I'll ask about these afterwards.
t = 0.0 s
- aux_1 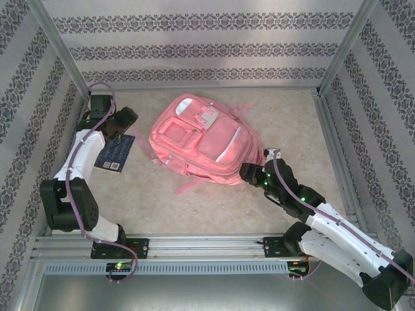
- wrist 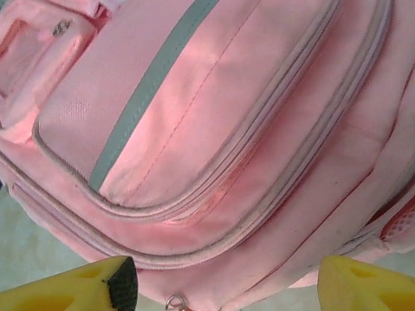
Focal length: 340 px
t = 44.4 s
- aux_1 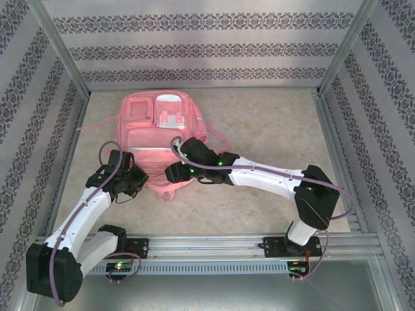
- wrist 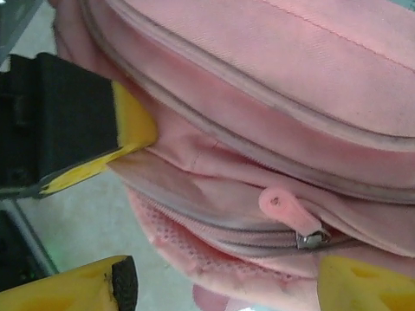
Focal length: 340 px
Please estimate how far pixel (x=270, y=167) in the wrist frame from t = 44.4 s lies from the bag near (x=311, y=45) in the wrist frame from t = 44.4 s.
5.7cm.
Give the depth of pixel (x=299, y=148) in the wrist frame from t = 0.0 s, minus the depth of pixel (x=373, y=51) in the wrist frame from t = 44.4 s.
5.3cm.
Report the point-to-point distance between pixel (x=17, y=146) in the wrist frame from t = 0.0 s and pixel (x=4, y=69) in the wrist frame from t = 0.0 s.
10.1cm.
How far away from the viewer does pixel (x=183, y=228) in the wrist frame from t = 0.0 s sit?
18.8cm.
